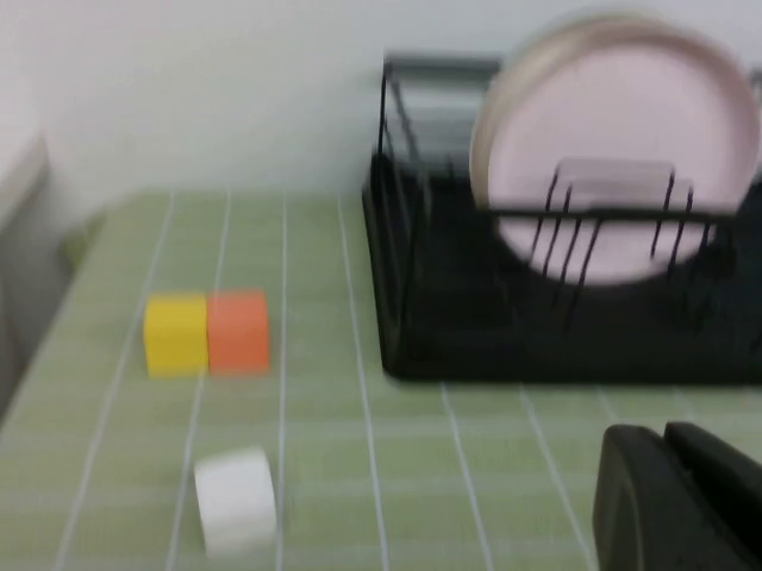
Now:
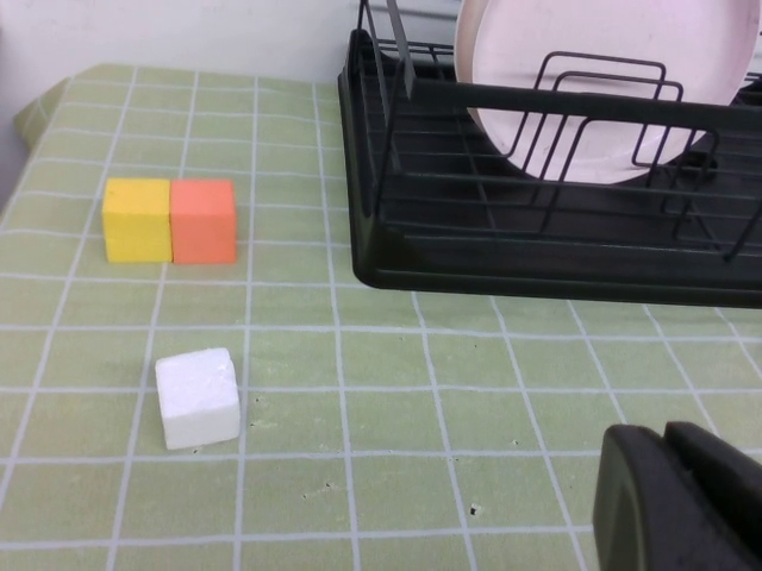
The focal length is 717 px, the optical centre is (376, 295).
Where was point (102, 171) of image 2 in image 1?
[142, 290]
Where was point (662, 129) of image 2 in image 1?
[676, 225]
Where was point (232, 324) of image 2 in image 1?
[267, 426]
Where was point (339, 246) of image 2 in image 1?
[369, 349]
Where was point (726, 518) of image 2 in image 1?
on the gripper
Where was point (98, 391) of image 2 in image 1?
[138, 497]
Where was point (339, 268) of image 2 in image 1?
[369, 370]
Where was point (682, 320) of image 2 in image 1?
[714, 408]
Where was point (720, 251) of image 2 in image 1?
[746, 339]
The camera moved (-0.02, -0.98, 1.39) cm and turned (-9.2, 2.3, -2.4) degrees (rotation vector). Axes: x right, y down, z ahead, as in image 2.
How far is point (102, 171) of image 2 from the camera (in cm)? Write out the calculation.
In image 1: (142, 290)
Lens distortion: small
Corrected for the turn = (142, 290) rotated by (9.2, -2.3, 2.4) degrees = (109, 162)
Parallax in y = 162 - 171 = -9 px, too small to triangulate
Estimated depth ≈ 49.7 cm
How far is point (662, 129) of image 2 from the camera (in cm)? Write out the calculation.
In image 1: (676, 225)
Lens distortion: small
Corrected for the turn = (676, 225) rotated by (9.2, -2.3, 2.4) degrees = (655, 120)
Parallax in y = 120 - 129 = -9 px, too small to triangulate
Estimated depth ≈ 52.1 cm
